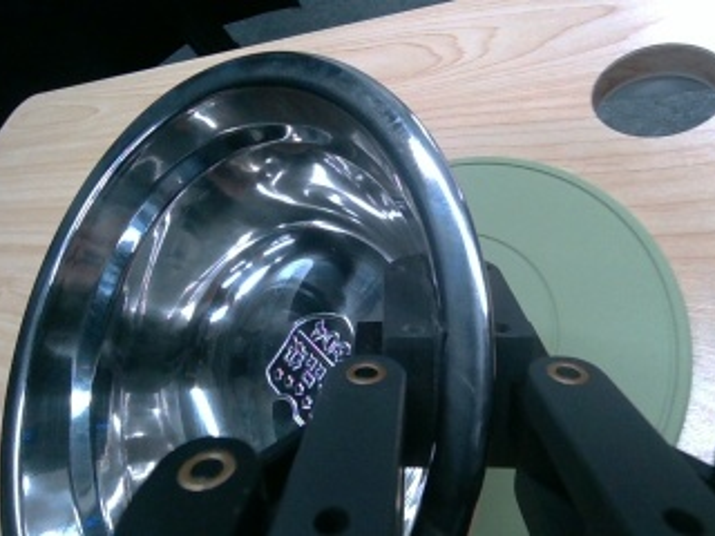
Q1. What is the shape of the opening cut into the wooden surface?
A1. The opening is round.

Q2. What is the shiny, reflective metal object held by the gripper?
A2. It is a metal bowl.

Q3. Guess how far the flat green mat at (582,302) is from the lens.
A3. I'd say 6.3 in.

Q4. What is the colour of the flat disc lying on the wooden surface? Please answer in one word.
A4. Green

Q5. What's the straight distance from the flat green mat at (582,302) over to the point at (642,211)?
A5. My estimate is 1.7 in.

